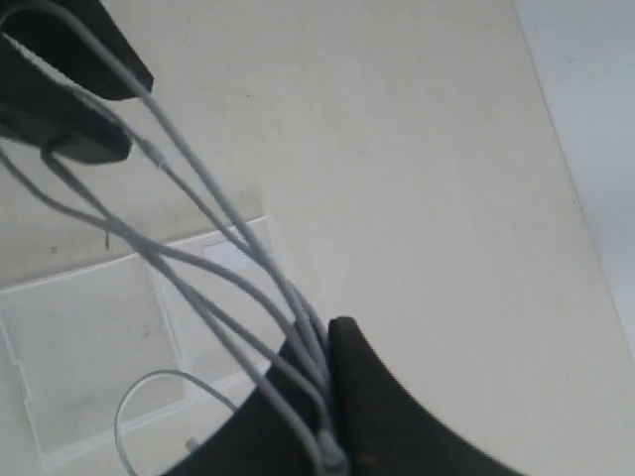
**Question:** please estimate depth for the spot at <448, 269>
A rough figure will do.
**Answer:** 47 cm

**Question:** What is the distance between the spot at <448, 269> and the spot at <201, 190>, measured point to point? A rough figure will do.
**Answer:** 24 cm

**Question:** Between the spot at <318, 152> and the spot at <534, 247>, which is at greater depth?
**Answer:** the spot at <534, 247>

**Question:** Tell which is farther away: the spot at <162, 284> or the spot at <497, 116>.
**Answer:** the spot at <497, 116>

